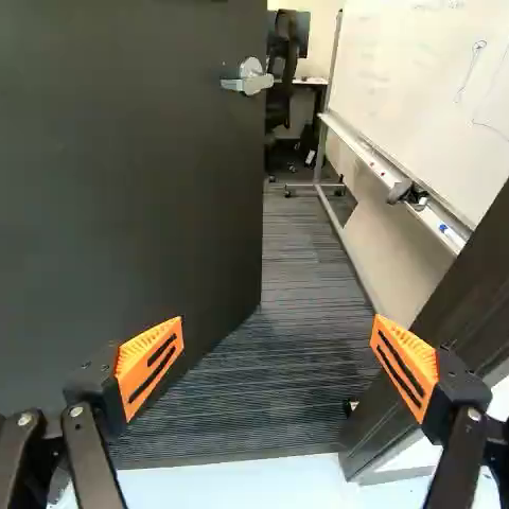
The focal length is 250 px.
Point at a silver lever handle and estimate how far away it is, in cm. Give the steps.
Pixel: (251, 82)
Opposite edges: (238, 71), (256, 93)
Size in the image = √((256 - 238)² + (93 - 71)²) = 28 px
True size ≈ 7.5 cm
Distance = focal length · true size / size in the image = 250 · 7.5 / 28 = 67.0 cm
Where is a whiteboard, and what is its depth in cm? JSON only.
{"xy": [449, 84], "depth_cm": 75.3}
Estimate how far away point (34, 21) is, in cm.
34.7
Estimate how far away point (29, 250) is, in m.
0.471
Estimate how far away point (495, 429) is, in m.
0.102
